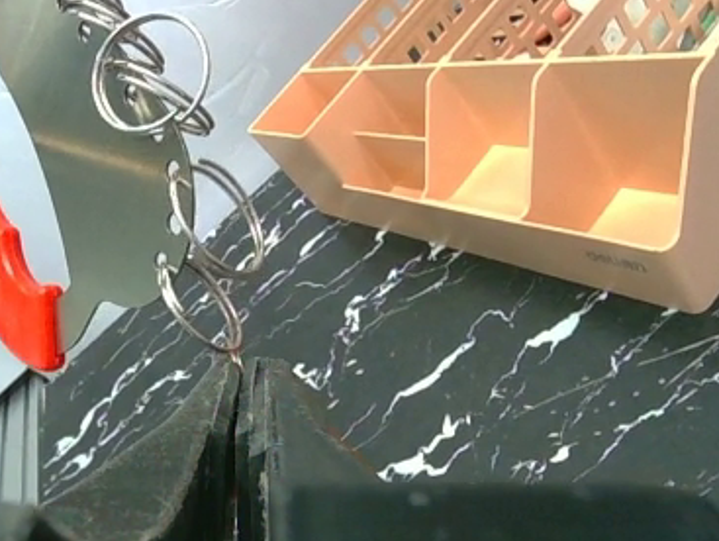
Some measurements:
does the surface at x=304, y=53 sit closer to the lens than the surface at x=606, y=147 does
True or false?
False.
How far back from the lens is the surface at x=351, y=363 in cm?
About 45.6 cm.
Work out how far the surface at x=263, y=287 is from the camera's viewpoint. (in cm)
About 57.9 cm.
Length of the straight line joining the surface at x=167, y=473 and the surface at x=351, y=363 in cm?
About 37.4 cm.
